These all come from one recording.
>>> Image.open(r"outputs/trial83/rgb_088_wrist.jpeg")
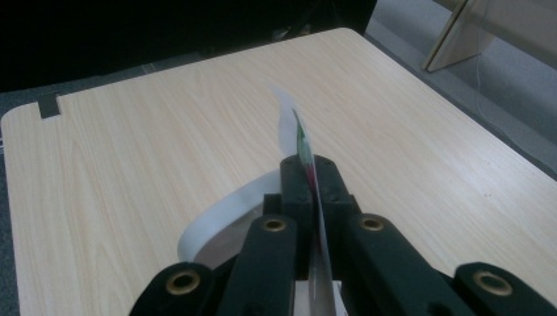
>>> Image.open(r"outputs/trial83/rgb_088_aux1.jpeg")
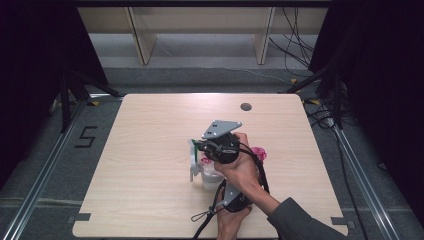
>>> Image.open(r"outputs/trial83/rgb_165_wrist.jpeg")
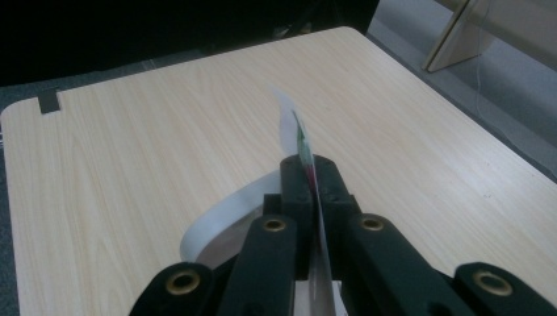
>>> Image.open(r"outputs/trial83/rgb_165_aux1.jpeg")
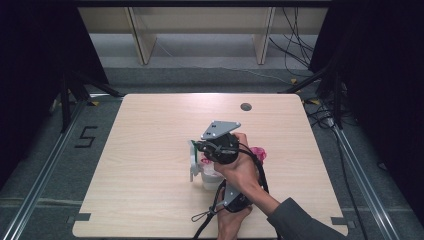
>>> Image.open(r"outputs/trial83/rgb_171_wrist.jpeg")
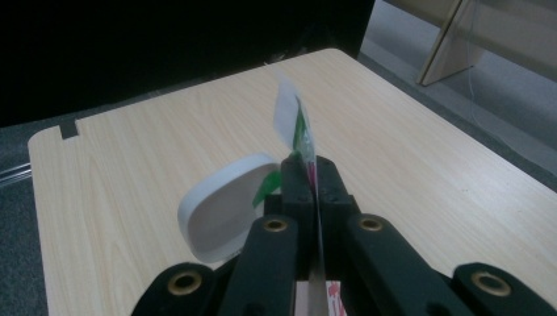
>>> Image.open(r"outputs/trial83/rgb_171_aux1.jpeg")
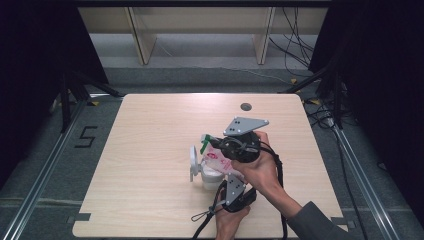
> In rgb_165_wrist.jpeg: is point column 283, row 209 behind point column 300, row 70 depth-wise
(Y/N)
N
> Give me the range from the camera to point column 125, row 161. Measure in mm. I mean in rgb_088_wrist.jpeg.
335 mm
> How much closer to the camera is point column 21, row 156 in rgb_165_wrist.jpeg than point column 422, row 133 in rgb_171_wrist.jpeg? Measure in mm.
146 mm
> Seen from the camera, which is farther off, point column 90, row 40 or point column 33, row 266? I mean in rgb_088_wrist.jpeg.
point column 90, row 40
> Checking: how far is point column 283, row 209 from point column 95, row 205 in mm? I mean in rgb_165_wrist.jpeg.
291 mm
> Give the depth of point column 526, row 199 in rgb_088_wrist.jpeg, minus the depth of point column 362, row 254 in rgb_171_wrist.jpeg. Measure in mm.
303 mm
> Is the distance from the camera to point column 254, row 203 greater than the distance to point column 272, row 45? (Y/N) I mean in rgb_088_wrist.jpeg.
N
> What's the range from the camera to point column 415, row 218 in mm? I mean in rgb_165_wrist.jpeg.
330 mm
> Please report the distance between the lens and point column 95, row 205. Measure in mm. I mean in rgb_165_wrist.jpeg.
295 mm
